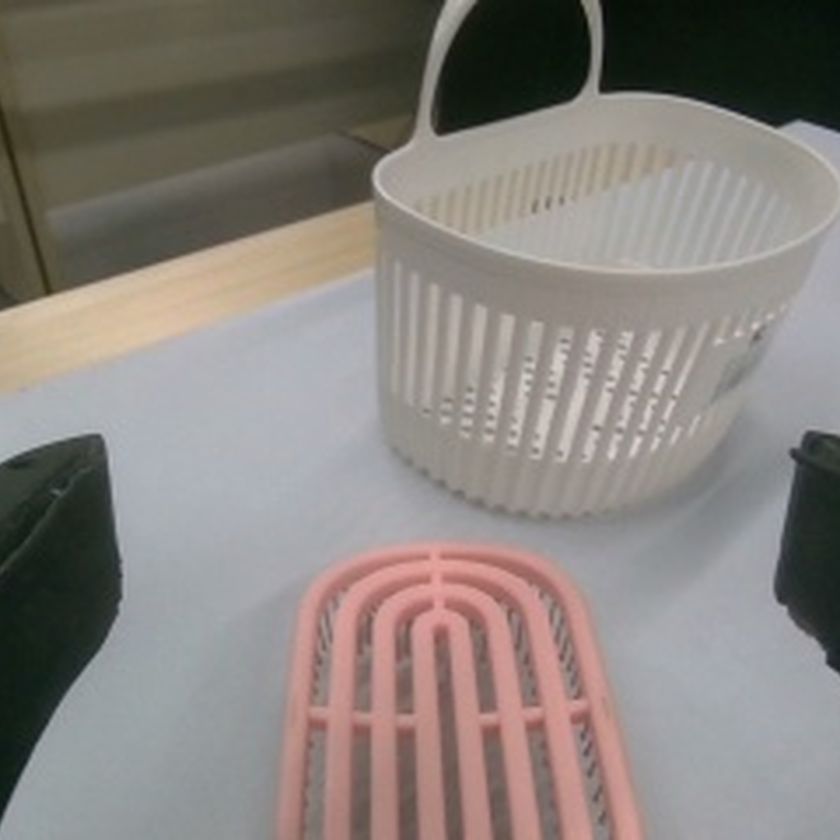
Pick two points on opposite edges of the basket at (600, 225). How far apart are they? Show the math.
Physical size ≈ 13.4 cm
Edge pixels: (375, 169), (755, 364)
Apparent size = sqrt((755 - 375)^2 + (364 - 169)^2) = 427 px
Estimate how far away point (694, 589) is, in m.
0.243
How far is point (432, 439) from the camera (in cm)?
26.0
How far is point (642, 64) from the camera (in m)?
1.266
